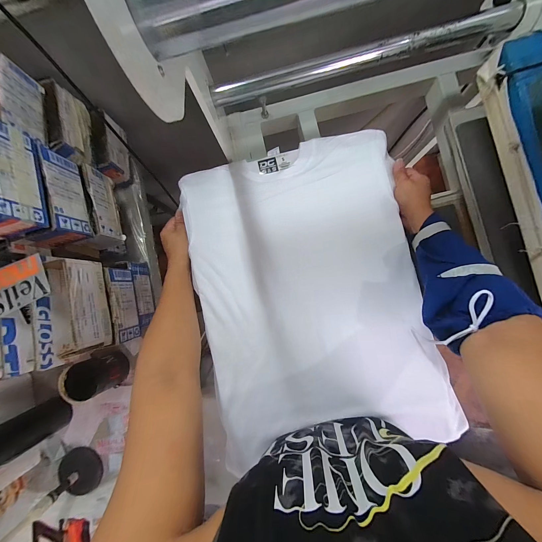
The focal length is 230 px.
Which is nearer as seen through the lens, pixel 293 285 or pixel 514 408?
pixel 514 408

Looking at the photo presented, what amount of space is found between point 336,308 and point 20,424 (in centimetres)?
71.6

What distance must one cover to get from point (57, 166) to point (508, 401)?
2.304ft

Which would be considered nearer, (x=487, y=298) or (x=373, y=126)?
(x=487, y=298)

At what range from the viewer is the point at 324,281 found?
433 millimetres

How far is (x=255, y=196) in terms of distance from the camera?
1.476 feet

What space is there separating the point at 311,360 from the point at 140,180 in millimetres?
635

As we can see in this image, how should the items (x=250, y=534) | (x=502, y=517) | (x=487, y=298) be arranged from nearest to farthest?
(x=502, y=517), (x=250, y=534), (x=487, y=298)

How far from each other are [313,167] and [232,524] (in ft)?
1.630

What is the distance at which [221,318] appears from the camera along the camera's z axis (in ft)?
1.461

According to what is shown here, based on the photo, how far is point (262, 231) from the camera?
44.0 centimetres

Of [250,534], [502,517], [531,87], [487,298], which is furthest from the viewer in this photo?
[531,87]

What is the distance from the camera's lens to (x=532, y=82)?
311mm

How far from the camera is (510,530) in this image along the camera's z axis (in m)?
0.143

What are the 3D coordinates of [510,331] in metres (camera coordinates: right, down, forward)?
(0.273, 0.069, 0.263)

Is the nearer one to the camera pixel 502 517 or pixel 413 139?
pixel 502 517

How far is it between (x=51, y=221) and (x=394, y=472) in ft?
1.825

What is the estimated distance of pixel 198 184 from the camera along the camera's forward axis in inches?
18.62

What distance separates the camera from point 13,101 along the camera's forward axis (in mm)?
403

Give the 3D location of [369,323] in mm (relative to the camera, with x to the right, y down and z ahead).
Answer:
(180, 96, 421)

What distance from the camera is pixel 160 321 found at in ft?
1.234

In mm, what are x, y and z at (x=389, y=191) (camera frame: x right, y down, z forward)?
(220, -148, 431)

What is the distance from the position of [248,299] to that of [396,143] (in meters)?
0.970
